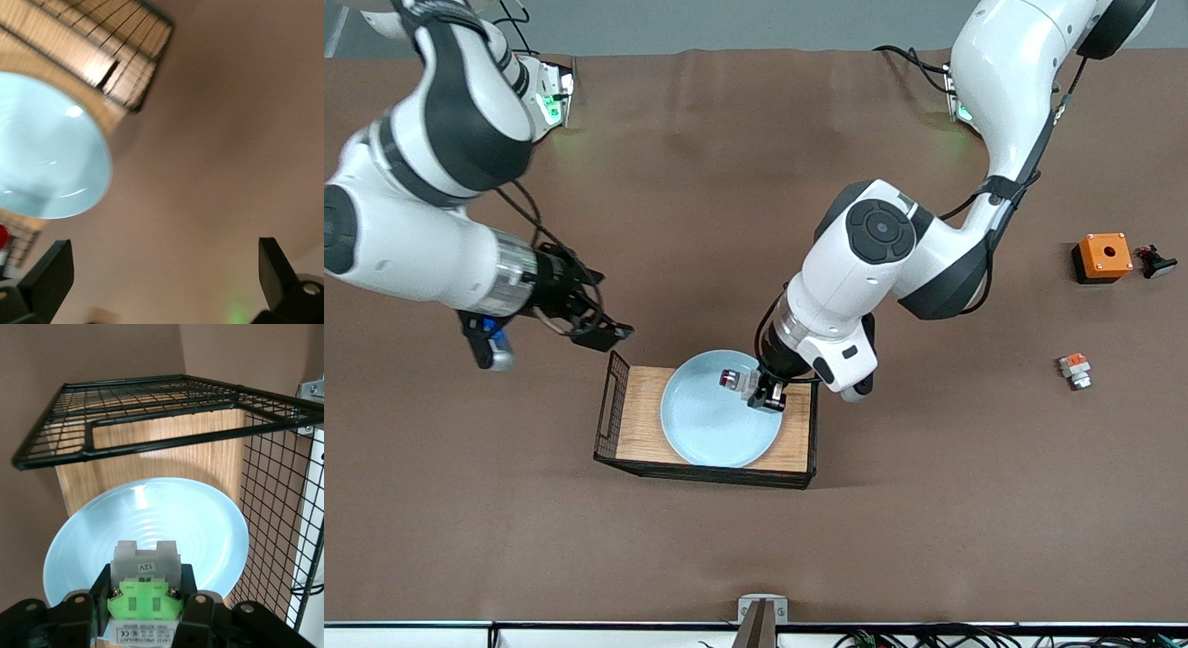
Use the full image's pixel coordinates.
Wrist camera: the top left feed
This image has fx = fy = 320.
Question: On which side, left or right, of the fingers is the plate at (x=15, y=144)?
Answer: left

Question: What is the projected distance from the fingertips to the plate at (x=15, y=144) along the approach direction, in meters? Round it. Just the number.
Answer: 0.18

